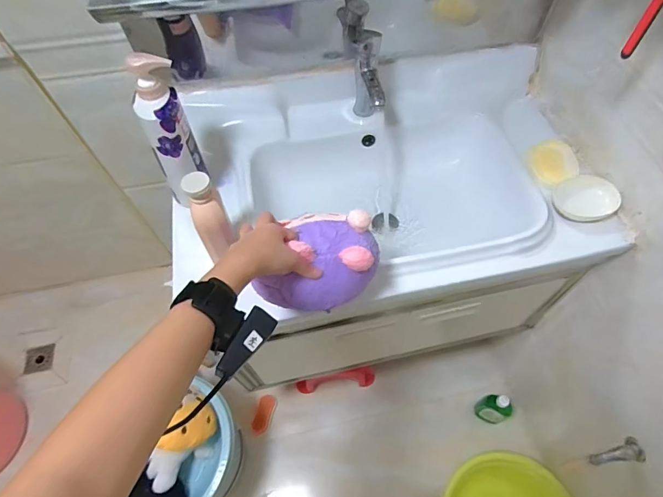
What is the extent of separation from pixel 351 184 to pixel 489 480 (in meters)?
0.955

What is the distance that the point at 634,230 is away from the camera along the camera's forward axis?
68.4 cm

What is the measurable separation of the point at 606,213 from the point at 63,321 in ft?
5.164

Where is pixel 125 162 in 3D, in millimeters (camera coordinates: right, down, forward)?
(-463, -195, 937)

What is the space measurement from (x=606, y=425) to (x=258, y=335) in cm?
89.6

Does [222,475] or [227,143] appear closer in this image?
[227,143]

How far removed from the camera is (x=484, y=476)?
114.5cm

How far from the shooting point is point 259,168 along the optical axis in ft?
2.520

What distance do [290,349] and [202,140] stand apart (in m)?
0.668

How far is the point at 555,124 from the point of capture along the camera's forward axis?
831 mm

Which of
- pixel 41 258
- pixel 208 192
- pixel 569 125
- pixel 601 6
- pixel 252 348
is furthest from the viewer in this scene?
pixel 41 258

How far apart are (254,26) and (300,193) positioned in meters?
0.491

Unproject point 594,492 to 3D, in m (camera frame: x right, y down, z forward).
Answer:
(0.643, 0.598, 0.940)

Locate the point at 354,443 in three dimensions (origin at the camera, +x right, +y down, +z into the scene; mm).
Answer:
(73, 590, 1207)

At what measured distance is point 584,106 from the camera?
0.749 metres

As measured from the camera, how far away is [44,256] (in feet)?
4.318

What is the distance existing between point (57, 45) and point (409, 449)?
50.53 inches

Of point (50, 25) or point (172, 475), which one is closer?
point (50, 25)

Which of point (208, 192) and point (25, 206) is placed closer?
point (208, 192)

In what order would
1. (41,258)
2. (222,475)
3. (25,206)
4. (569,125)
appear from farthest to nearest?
(41,258) > (25,206) > (222,475) > (569,125)

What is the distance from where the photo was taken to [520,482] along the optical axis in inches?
43.11

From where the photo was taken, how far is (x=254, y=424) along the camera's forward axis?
1.212m

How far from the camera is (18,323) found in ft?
4.489
